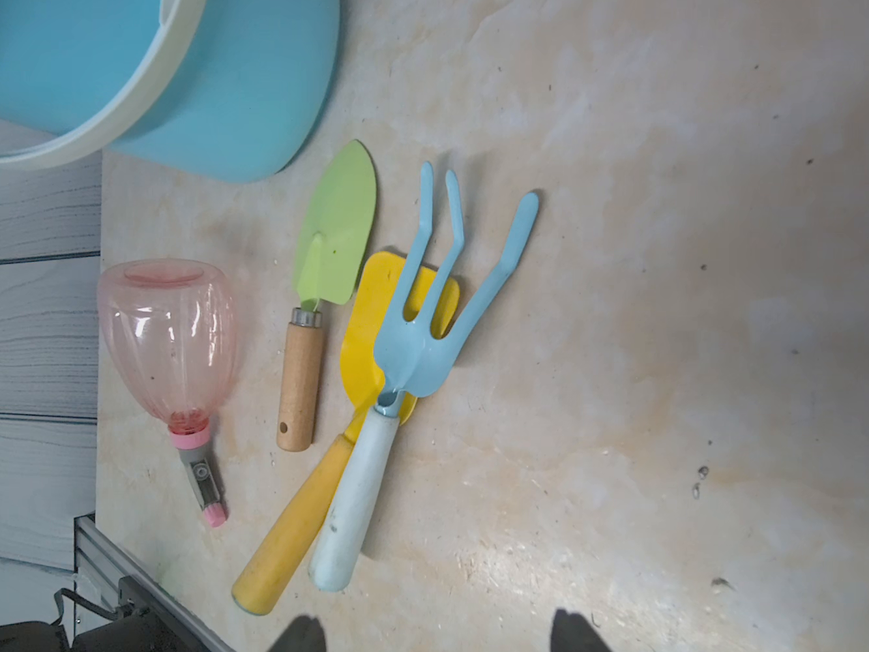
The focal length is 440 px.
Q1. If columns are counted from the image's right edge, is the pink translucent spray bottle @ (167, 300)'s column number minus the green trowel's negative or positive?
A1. positive

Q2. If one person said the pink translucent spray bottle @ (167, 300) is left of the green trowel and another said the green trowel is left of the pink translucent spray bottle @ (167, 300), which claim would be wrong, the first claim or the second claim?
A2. the second claim

